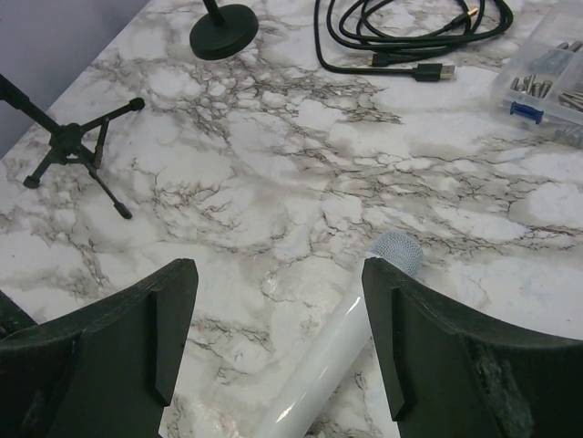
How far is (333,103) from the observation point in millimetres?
426

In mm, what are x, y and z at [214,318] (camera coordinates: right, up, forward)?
(-76, -92, 340)

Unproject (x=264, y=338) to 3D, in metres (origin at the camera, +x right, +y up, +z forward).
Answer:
(-0.026, -0.104, 0.319)

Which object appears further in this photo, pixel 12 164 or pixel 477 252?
pixel 12 164

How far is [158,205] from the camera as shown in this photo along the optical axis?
423 millimetres

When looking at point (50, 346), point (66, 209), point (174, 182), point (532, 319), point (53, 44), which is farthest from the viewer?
point (53, 44)

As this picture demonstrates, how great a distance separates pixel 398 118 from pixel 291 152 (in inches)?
4.85

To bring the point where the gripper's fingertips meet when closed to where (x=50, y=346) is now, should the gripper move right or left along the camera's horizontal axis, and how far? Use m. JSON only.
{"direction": "left", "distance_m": 0.037}

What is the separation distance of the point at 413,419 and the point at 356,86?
0.401m

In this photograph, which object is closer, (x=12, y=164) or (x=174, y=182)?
(x=174, y=182)

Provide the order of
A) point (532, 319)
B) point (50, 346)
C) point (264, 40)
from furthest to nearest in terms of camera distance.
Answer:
point (264, 40)
point (532, 319)
point (50, 346)

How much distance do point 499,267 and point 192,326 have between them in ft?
0.916

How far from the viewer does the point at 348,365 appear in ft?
0.884

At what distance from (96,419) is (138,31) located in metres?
0.706

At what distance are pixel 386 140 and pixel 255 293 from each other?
210 mm

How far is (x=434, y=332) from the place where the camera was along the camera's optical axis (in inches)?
3.11

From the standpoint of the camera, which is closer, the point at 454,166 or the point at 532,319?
the point at 532,319

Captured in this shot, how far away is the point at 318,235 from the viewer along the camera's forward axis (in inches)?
13.85

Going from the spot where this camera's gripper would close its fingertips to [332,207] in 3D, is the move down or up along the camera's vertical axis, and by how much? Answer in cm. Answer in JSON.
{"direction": "up", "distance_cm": 3.3}

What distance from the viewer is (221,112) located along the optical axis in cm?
46.9

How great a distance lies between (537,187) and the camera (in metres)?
0.317

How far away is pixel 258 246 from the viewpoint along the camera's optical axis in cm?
36.3

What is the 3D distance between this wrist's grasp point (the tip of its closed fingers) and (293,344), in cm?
18.3

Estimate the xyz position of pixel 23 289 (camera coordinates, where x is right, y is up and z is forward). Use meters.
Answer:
(-0.321, -0.081, 0.419)

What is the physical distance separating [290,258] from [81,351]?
281mm

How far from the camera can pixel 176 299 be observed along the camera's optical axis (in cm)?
12.4

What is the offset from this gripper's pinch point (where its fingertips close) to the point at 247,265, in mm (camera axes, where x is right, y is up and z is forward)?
(-40, -25, 207)
